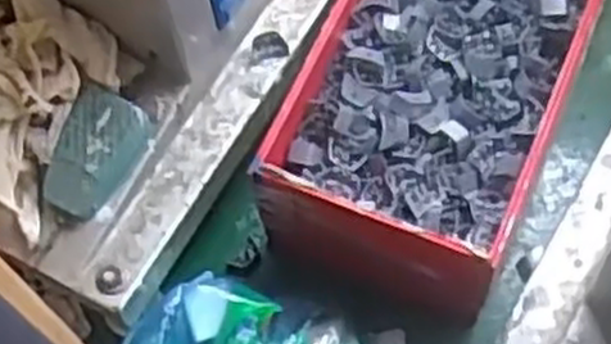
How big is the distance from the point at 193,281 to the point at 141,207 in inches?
3.60

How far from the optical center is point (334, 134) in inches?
38.02

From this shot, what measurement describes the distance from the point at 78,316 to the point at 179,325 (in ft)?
0.44

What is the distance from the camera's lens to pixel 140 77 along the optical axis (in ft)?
3.21

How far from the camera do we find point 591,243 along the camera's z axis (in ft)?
3.04

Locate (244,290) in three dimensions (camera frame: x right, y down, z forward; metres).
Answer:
(-0.061, 0.119, 1.012)

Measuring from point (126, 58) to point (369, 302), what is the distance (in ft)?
1.08

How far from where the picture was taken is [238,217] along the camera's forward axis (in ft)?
3.41

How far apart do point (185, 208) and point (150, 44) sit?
0.16 meters

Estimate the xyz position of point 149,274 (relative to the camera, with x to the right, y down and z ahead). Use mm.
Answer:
(-149, 98, 970)

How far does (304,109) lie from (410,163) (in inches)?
4.53

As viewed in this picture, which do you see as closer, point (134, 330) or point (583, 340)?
point (583, 340)

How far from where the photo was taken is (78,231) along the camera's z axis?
3.147ft

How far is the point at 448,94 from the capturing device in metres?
0.98

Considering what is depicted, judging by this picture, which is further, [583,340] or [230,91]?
[230,91]

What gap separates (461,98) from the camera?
97.4 cm

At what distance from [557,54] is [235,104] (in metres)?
0.32

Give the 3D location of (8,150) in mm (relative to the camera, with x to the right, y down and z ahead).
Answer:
(-275, -19, 948)

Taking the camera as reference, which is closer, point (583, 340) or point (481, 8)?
point (583, 340)

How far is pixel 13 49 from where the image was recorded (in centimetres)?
93.6

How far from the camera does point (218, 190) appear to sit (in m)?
1.01
